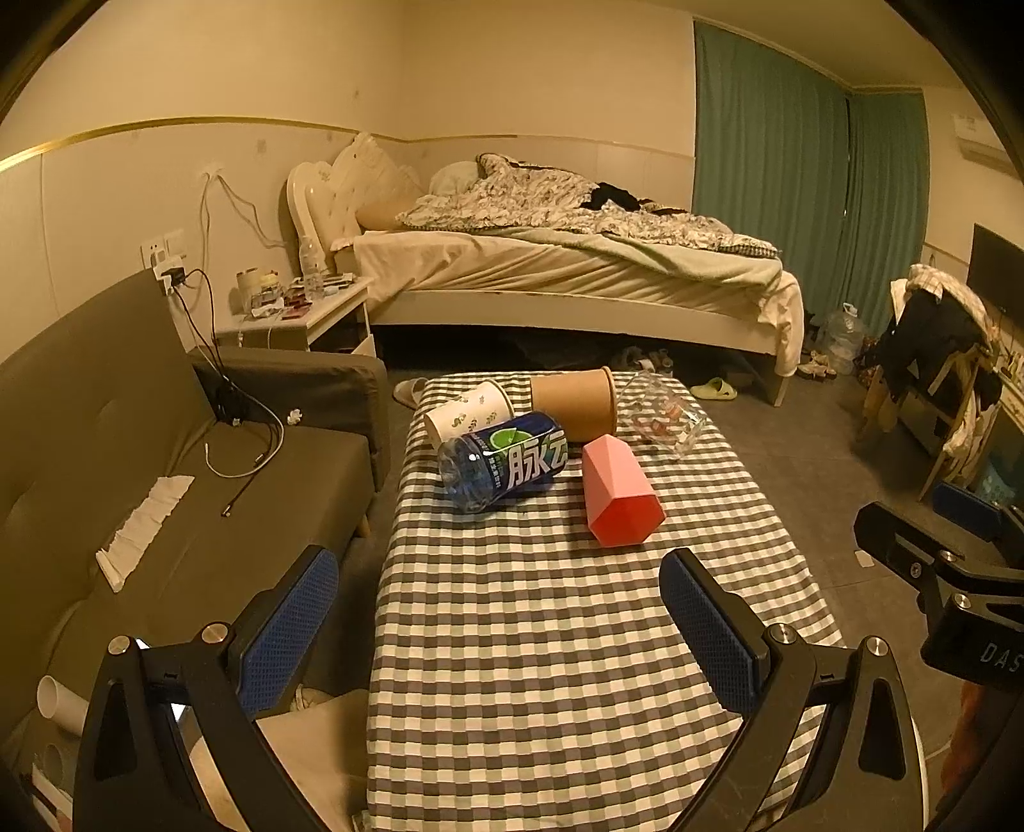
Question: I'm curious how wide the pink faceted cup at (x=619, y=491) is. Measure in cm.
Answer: 5.8 cm

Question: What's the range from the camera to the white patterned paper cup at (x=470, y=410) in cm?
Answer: 39.6 cm

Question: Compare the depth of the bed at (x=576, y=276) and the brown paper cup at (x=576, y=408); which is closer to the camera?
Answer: The brown paper cup

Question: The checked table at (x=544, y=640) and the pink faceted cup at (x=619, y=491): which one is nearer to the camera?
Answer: The checked table

